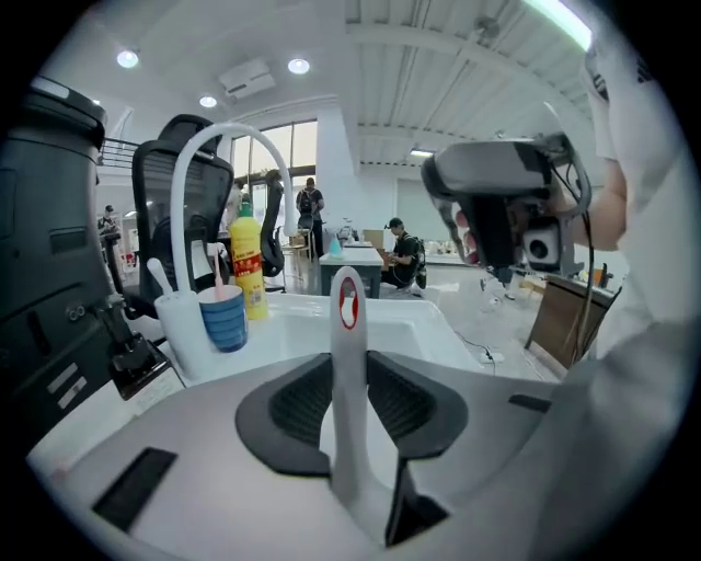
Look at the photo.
Tell me: the surface at (280, 301) or the surface at (364, 218), which is nearer the camera?
the surface at (280, 301)

Of the surface at (346, 176) and the surface at (206, 207), which has the smaller depth?
the surface at (206, 207)

Can you tell me whether the surface at (202, 334) or the surface at (332, 138) is closer to the camera?
the surface at (202, 334)

What's the length of the vector from the surface at (332, 138) to the surface at (364, 218)? Measure in m.
approximately 2.497 meters

Checking: how far is the surface at (346, 176) from the surface at (280, 301)? Measure in m.
approximately 4.773 meters

Can you tell how far the surface at (324, 273) is from the camera? Measure in m.
approximately 1.037 meters

